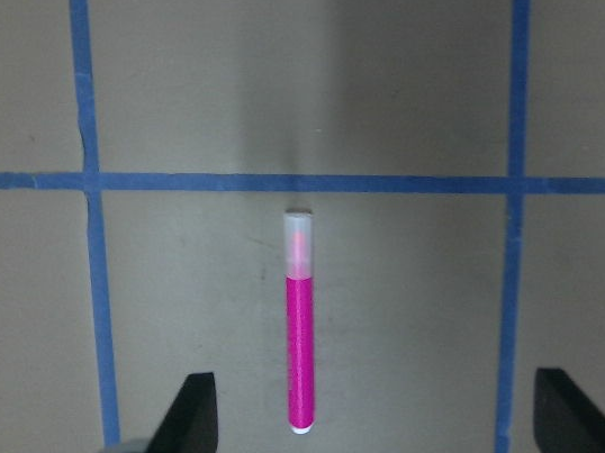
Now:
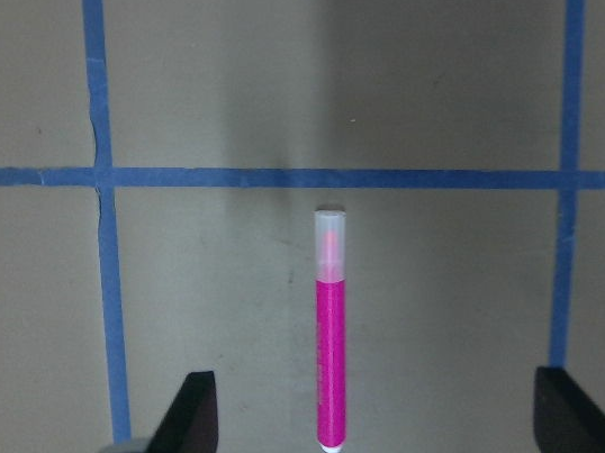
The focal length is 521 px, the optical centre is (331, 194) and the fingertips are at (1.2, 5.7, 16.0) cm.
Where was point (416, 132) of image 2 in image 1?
[376, 141]
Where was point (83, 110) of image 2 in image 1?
[72, 120]
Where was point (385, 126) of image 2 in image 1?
[347, 136]
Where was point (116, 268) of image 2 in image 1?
[103, 265]
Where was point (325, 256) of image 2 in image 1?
[293, 255]
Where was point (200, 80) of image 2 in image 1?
[179, 93]
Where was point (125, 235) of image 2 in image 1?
[111, 234]
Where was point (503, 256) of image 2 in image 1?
[457, 255]
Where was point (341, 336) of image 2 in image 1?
[309, 328]
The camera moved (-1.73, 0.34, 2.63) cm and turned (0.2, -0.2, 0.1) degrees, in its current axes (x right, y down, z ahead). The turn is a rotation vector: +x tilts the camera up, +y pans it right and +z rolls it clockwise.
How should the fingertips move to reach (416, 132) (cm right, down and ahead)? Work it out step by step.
In image 1: (376, 141)
Lens distortion: small
Corrected for the turn = (376, 141) rotated by (-0.2, 0.2, -0.1) degrees = (378, 143)
Parallax in x = 378 - 416 = -38 px
Pixels from centre = 378 - 331 = 47 px
Depth = (focal length * move right - pixels from centre * move ahead) / parallax = (521 * (-1.73) - 47 * 2.63) / (-38) = (-901.33 - 123.61) / (-38) = -1024.94 / (-38) = 27.0 cm
Right of the camera = (x - centre x) * depth / focal length = (416 - 331) * 27.0 / 521 = 4.4 cm
Down from the camera = (y - centre y) * depth / focal length = (132 - 194) * 27.0 / 521 = -3.2 cm
From the fingertips = (right, down, depth) - fingertips = (4.4, -3.2, 27.0) - (1.2, 5.7, 16.0) = (3.2, -8.9, 11.0) cm
Between the fingers? no
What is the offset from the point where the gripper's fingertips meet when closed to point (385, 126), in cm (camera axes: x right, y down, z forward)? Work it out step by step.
In image 1: (347, 136)
Lens distortion: small
Corrected for the turn = (347, 136) rotated by (-0.2, 0.2, -0.1) degrees = (349, 138)
Parallax in x = 349 - 385 = -36 px
Pixels from centre = 349 - 331 = 18 px
Depth = (focal length * move right - pixels from centre * move ahead) / parallax = (521 * (-1.73) - 18 * 2.63) / (-36) = (-901.33 - 47.34) / (-36) = -948.67 / (-36) = 26.4 cm
Right of the camera = (x - centre x) * depth / focal length = (385 - 331) * 26.4 / 521 = 2.7 cm
Down from the camera = (y - centre y) * depth / focal length = (126 - 194) * 26.4 / 521 = -3.4 cm
From the fingertips = (right, down, depth) - fingertips = (2.7, -3.4, 26.4) - (1.2, 5.7, 16.0) = (1.5, -9.1, 10.4) cm
Between the fingers? no
